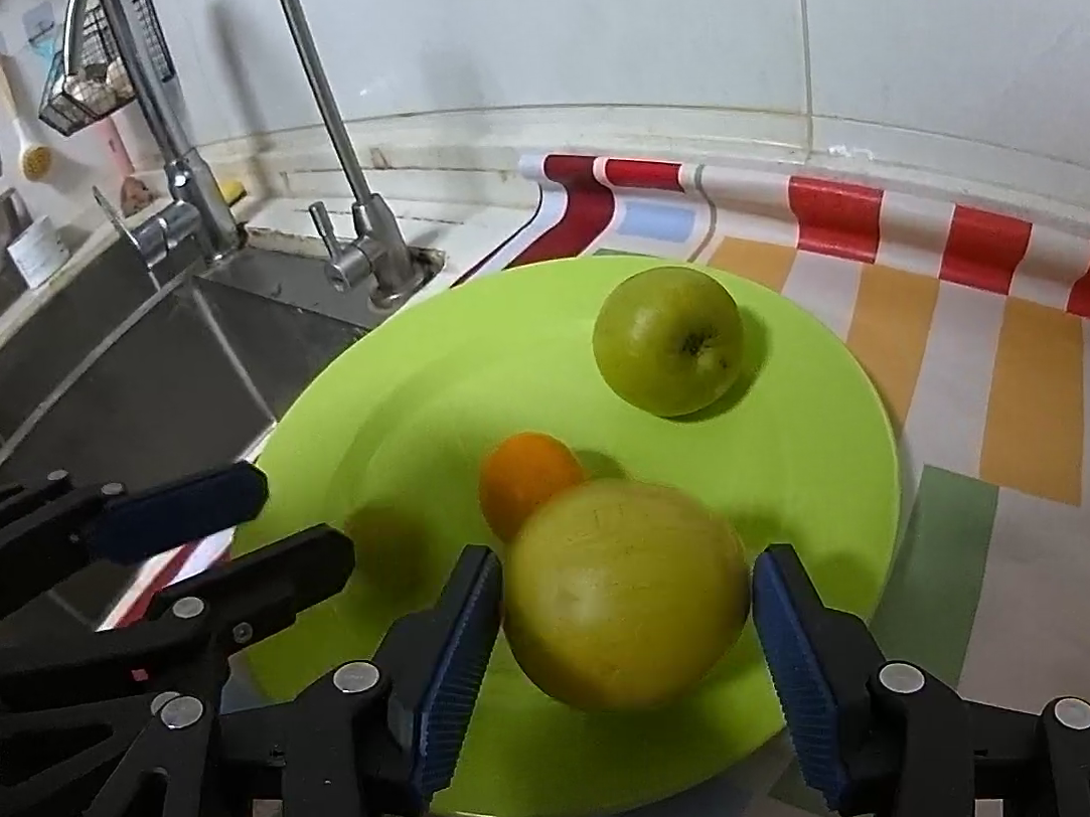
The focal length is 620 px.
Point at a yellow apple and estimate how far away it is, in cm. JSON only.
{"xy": [624, 591], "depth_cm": 10.4}
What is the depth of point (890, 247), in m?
0.259
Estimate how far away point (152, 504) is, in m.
0.128
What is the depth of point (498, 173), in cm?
36.3
